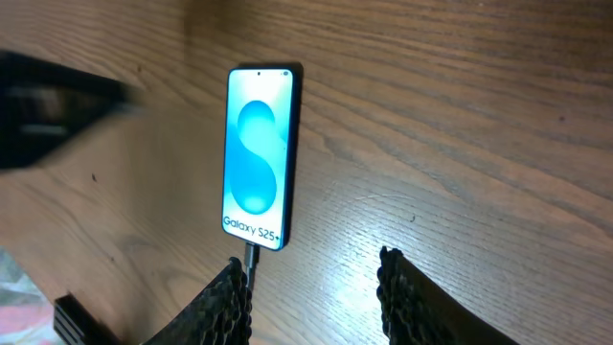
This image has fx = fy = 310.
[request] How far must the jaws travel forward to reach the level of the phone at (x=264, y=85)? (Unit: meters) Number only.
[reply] 0.197
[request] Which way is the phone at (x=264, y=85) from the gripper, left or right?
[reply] left
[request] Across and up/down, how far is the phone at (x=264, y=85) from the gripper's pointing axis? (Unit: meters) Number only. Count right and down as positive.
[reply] [-0.034, -0.028]
